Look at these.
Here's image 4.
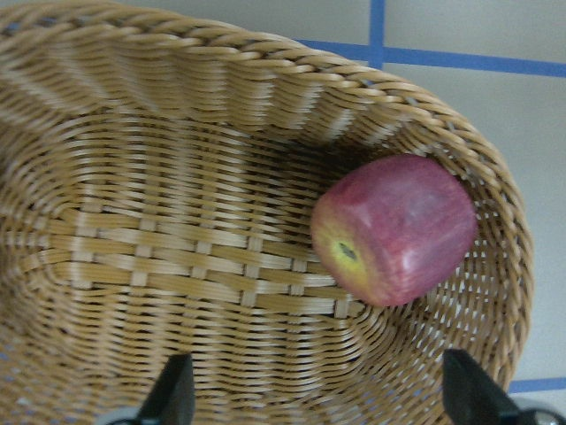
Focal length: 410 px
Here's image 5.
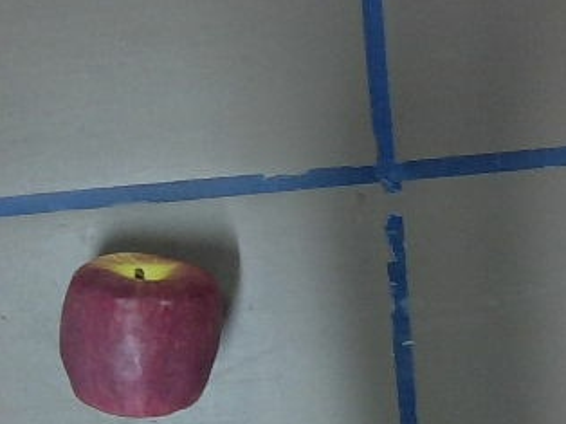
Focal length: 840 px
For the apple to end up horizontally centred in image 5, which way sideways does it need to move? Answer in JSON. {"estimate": "right"}
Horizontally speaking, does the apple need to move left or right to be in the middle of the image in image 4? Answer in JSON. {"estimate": "left"}
